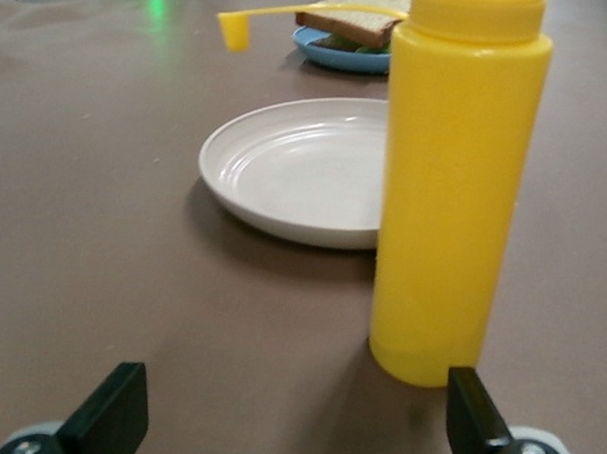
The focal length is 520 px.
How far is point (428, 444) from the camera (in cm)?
18.4
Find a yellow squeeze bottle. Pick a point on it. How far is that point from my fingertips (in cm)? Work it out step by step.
Where the fingertips would meet: pixel (301, 376), depth ≈ 16.4 cm
Yellow squeeze bottle: pixel (469, 48), depth ≈ 14.0 cm
Forward = object depth − fingertip depth = 14.0 − 16.4 = -2.4 cm
Right of the fingertips ≈ 4.7 cm
Down from the fingertips ≈ -9.8 cm
Straight-line distance = √(forward² + right² + down²) = √((-2.4)² + 4.7² + (-9.8)²) = 11.1 cm
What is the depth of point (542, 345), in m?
0.228
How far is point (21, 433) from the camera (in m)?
0.174
